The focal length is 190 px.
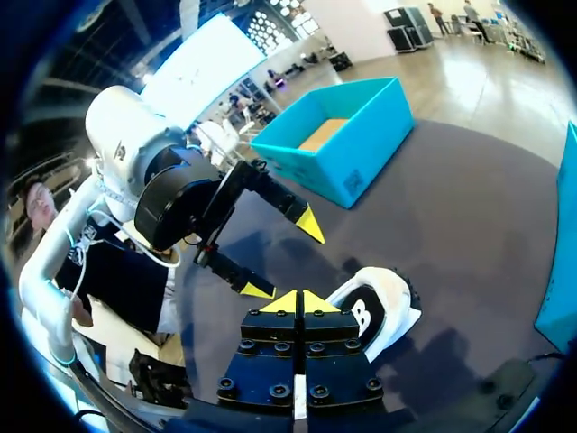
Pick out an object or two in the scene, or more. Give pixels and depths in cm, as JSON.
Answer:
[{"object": "sneaker", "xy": [379, 311], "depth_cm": 16.1}]

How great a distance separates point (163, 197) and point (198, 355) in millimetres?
505

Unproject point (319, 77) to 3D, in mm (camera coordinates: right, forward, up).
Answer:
(547, 4460, 4328)

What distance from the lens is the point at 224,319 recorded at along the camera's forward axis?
0.395m

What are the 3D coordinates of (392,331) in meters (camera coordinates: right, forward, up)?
(0.086, 0.142, -0.103)

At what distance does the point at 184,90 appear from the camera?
41.83 inches

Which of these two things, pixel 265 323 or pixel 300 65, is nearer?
pixel 265 323

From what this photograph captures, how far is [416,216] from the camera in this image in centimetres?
27.4

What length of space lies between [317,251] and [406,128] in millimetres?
356

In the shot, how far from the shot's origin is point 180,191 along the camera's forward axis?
10.8 cm

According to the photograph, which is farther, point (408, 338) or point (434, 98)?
point (434, 98)

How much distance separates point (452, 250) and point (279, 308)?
0.850 feet

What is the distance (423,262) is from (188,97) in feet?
5.895

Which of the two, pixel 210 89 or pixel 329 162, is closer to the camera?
pixel 329 162

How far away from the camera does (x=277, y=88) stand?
213.25 inches

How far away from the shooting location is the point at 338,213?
379 millimetres

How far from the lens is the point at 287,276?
0.367 metres

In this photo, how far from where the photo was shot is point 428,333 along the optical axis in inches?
6.81
